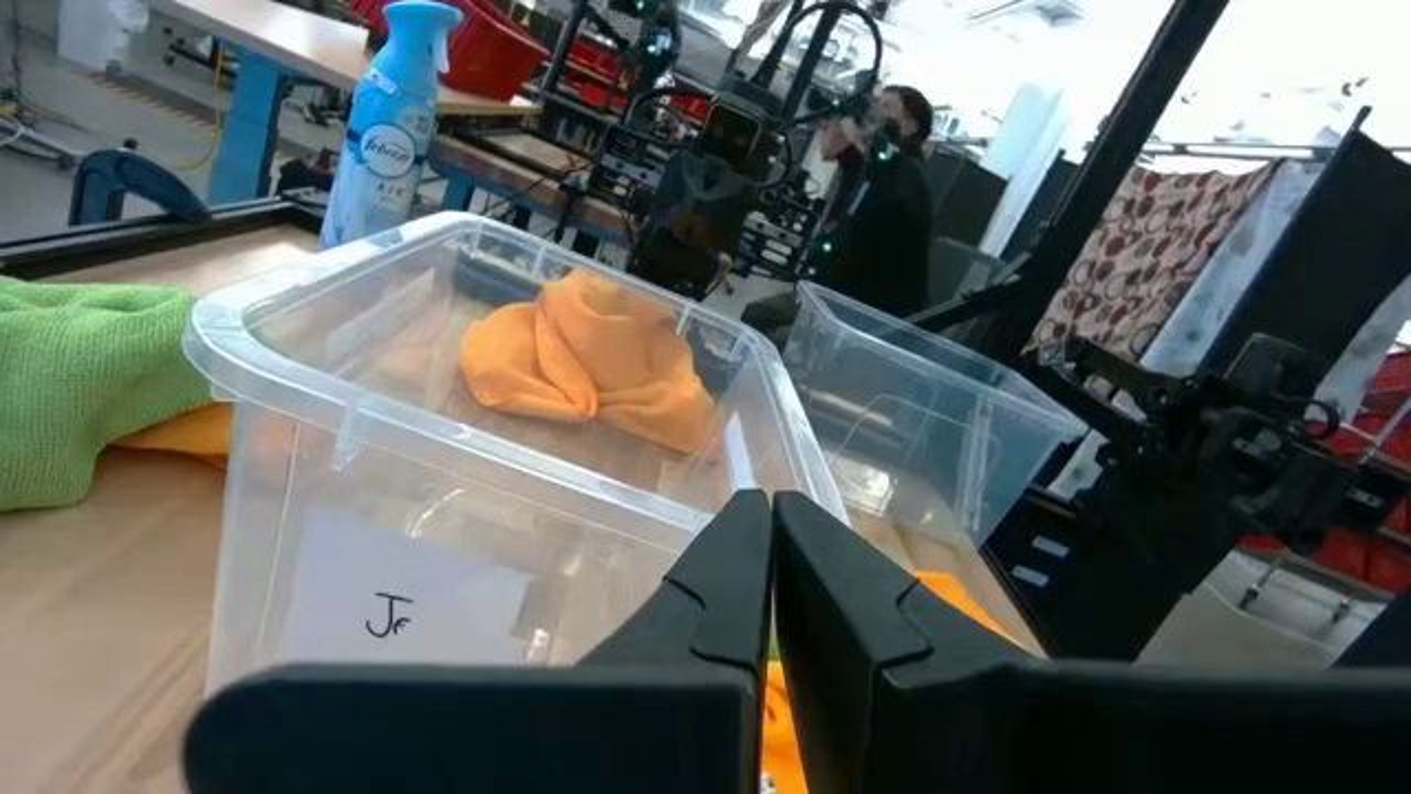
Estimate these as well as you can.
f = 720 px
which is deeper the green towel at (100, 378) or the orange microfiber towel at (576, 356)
orange microfiber towel

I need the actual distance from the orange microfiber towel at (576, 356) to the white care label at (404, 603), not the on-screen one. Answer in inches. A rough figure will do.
8

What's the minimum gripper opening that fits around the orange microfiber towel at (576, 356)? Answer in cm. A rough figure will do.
8

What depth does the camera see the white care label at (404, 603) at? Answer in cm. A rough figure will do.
21

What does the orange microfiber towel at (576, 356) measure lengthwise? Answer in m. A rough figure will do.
0.12

